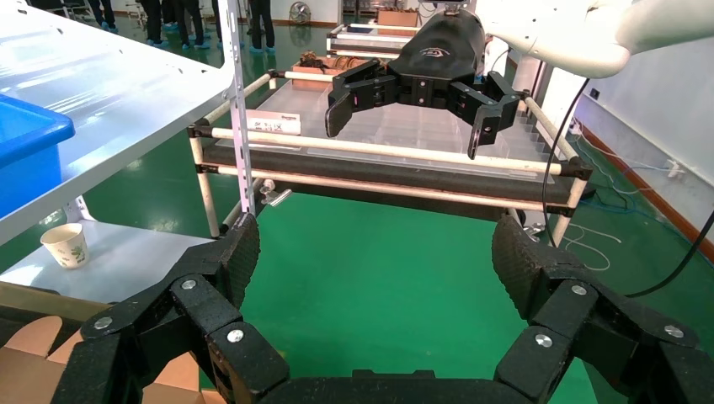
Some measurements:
> I need to know: is point (178, 277) over 5 centimetres from the camera?
(A) Yes
(B) No
A
> How far away does point (340, 221) sit from the point where this was shot?
(A) 36.9 centimetres
(B) 76.9 centimetres
B
> Between point (340, 221) and point (562, 202), what's the distance?
(A) 15.6 centimetres
(B) 30.8 centimetres
(C) 60.6 centimetres
C
> I'd like the distance from the camera to point (146, 88).
(A) 10.2 centimetres
(B) 31.9 centimetres
(C) 18.1 centimetres
(D) 56.3 centimetres
D
> camera to point (222, 270) distance pls
(A) 6.4 centimetres
(B) 11.7 centimetres
(C) 3.5 centimetres
(D) 1.9 centimetres
B
